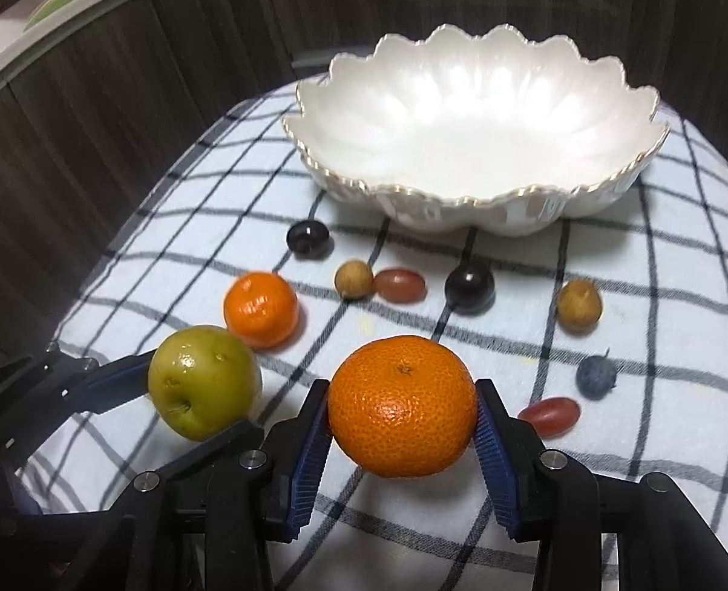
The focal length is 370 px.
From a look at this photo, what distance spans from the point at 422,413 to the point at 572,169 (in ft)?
0.791

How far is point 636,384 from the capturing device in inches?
5.80

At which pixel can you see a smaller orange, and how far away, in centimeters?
(261, 310), 19.5 centimeters

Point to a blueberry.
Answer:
(596,377)

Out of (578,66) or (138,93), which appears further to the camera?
(138,93)

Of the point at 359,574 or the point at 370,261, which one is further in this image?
the point at 370,261

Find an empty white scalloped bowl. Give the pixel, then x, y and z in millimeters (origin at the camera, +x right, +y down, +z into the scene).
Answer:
[475,186], at (79, -78, 249)

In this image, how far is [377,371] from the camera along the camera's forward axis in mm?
102

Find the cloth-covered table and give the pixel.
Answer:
[699,355]

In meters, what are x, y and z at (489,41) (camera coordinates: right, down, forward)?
(0.121, -0.259, 0.299)

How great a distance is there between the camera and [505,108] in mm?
303

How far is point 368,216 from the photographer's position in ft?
0.852

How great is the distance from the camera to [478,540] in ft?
0.425

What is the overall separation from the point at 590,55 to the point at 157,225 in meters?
0.695

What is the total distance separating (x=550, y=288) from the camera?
195 millimetres

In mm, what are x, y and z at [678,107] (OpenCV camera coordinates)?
(564, -348, 433)

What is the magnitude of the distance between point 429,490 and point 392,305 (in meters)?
0.105

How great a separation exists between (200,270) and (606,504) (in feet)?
0.920

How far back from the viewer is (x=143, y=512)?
59 mm

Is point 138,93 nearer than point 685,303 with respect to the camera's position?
No

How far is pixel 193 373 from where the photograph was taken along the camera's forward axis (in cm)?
12.2
